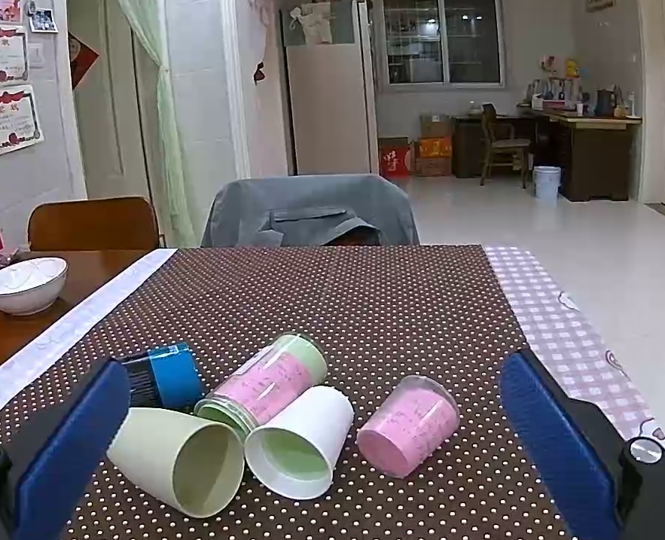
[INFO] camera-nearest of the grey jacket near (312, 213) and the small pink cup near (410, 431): the small pink cup
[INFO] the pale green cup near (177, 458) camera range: 0.29 metres
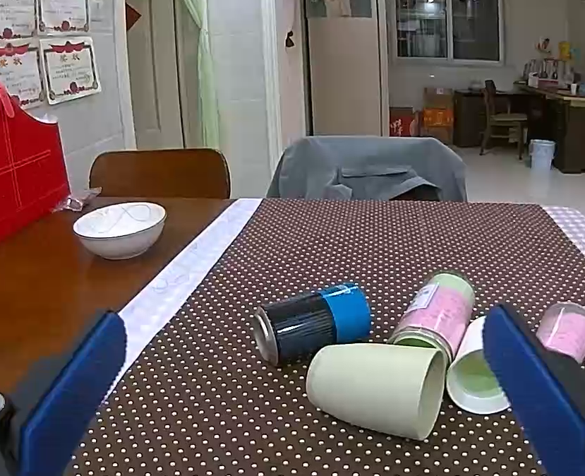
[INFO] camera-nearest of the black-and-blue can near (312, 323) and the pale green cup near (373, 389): the pale green cup
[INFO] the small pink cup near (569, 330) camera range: 0.36 metres
